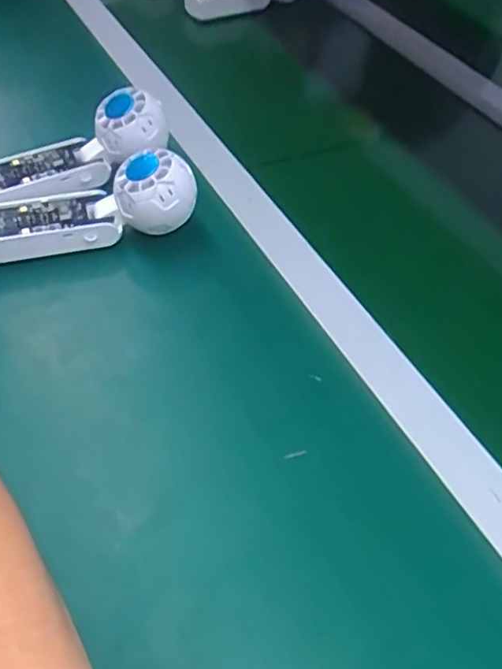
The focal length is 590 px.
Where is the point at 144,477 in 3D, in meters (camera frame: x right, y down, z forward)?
(-0.063, 0.084, 0.343)

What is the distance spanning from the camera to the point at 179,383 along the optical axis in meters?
0.390

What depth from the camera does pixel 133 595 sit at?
0.312 m

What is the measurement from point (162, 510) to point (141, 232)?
236mm

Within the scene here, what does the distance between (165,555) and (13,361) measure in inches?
6.97

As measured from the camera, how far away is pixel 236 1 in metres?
0.815

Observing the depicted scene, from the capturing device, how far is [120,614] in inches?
12.08

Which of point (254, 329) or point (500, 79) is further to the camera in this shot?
point (500, 79)

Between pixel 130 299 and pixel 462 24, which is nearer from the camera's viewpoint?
pixel 130 299

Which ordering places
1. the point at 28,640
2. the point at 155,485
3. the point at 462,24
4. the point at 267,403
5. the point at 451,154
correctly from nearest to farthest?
the point at 28,640 → the point at 155,485 → the point at 267,403 → the point at 462,24 → the point at 451,154

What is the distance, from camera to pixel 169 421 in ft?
1.200

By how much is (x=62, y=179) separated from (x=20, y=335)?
153 mm

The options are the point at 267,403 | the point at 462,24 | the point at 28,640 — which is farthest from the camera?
the point at 462,24

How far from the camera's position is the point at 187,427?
0.365 meters

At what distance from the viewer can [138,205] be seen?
44.5 centimetres

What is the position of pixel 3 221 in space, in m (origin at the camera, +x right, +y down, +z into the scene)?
(-0.193, -0.088, 0.454)

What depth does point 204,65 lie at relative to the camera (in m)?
0.878

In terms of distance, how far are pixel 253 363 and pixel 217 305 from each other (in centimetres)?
6.1

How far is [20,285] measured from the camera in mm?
450

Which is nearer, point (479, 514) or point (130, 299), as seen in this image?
point (479, 514)

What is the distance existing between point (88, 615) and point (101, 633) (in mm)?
11

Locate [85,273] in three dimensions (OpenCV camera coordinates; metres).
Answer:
(-0.128, -0.047, 0.452)

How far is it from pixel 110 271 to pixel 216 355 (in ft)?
0.392
